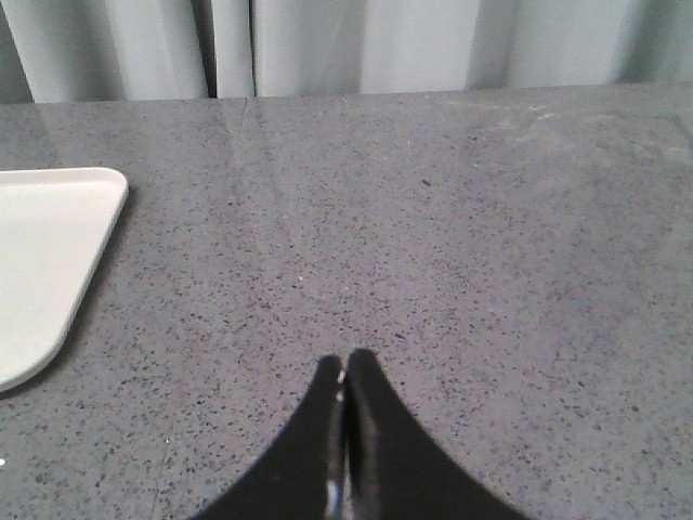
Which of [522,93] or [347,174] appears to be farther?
[522,93]

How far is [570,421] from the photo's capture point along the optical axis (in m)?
0.271

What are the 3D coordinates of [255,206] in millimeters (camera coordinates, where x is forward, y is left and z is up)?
(425, 70, 33)

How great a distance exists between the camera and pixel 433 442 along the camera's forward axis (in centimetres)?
7.9

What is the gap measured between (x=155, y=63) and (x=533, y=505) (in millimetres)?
530

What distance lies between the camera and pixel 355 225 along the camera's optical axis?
0.403 meters

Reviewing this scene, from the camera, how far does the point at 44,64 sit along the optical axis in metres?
0.563

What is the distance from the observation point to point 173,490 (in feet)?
0.808

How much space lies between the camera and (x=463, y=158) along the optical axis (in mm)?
479

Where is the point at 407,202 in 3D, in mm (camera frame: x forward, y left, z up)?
(426, -52, 36)

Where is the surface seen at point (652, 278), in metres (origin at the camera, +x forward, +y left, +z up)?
(0.353, -0.203, -0.021)

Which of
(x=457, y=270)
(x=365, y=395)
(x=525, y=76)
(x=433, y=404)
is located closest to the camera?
(x=365, y=395)

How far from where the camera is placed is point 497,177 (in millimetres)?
454

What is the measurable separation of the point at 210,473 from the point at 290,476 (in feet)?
0.674

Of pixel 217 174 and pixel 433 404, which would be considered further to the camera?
pixel 217 174

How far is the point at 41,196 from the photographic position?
1.410 ft

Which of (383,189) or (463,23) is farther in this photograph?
(463,23)

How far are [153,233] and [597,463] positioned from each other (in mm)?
318

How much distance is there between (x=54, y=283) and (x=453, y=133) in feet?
1.191

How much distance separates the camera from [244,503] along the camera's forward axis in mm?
64

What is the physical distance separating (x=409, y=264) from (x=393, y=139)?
0.605 feet

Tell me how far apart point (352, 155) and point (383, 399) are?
1.350 ft

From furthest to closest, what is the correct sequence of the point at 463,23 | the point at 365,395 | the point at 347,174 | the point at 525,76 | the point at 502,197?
the point at 525,76, the point at 463,23, the point at 347,174, the point at 502,197, the point at 365,395
